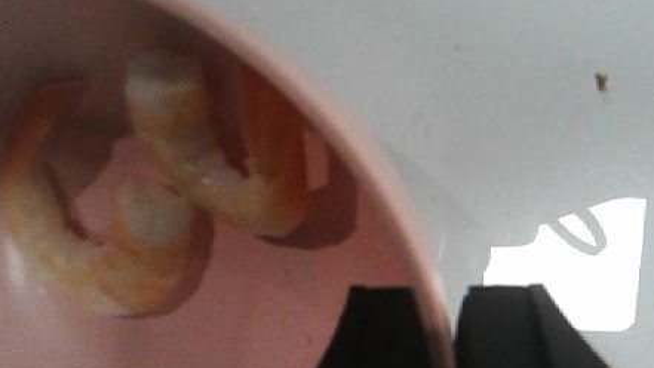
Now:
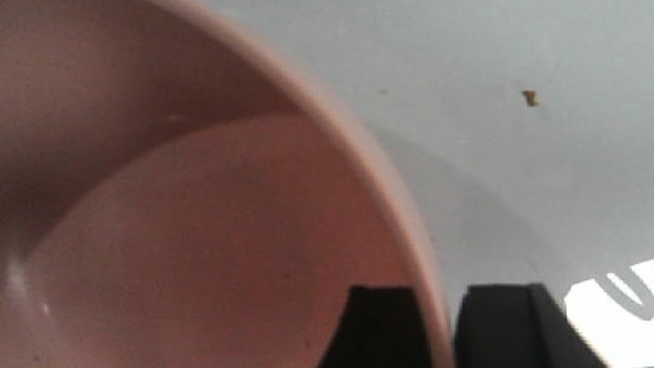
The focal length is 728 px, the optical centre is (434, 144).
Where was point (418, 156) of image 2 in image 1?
[463, 95]
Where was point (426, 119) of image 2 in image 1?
[478, 58]
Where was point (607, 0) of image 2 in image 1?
out of view
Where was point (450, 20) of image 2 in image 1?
out of view
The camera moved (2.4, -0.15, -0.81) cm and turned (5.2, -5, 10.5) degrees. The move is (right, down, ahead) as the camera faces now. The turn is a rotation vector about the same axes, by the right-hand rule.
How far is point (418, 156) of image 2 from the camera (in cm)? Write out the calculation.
Same point in image 1: (463, 95)
Lens distortion: small
Without the rotation = (463, 95) rotated by (-5.2, 5, -10.5) degrees = (523, 150)
Parallax in x = 523 - 418 = 105 px
Pixels from centre = 523 - 434 = 89 px
Depth = (focal length * move right - pixels from centre * move ahead) / parallax = (728 * 2.4 - 89 * (-0.81)) / 105 = (1747.2 - (-72.09)) / 105 = 1819.29 / 105 = 17.3 cm
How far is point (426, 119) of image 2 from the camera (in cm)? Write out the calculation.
Same point in image 1: (478, 58)
Lens distortion: small
Without the rotation = (478, 58) rotated by (-5.2, 5, -10.5) degrees = (531, 111)
Parallax in x = 531 - 426 = 105 px
Pixels from centre = 531 - 434 = 97 px
Depth = (focal length * move right - pixels from centre * move ahead) / parallax = (728 * 2.4 - 97 * (-0.81)) / 105 = (1747.2 - (-78.57)) / 105 = 1825.77 / 105 = 17.4 cm
